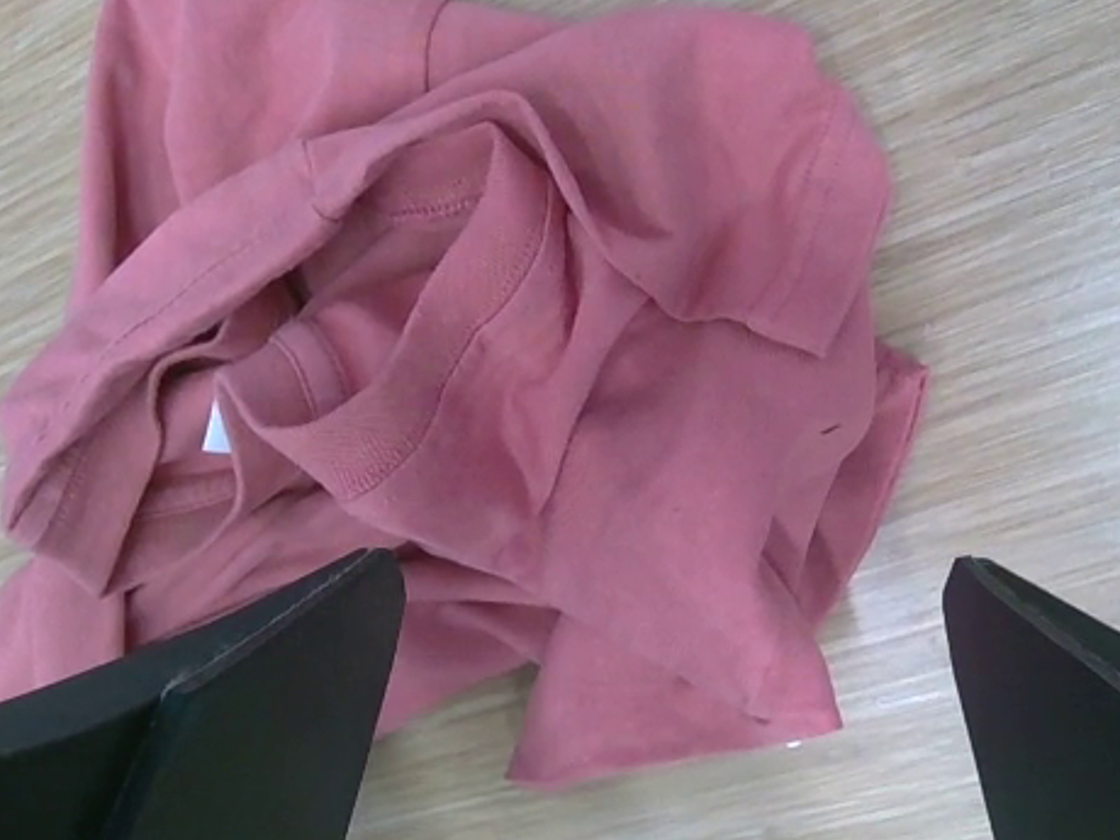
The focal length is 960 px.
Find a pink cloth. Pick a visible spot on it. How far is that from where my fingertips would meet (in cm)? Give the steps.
Where the fingertips would meet: at (665, 574), depth: about 14.9 cm
Pink cloth: at (510, 283), depth: about 22.6 cm
Forward = object depth - fingertip depth = 22.6 - 14.9 = 7.7 cm
Right of the fingertips: about -3.8 cm
Down from the fingertips: about -5.9 cm
Straight-line distance = sqrt(forward^2 + right^2 + down^2) = sqrt(7.7^2 + (-3.8)^2 + (-5.9)^2) = 10.4 cm
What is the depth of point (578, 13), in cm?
27.1
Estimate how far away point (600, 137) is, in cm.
23.4
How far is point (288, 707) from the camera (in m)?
0.109
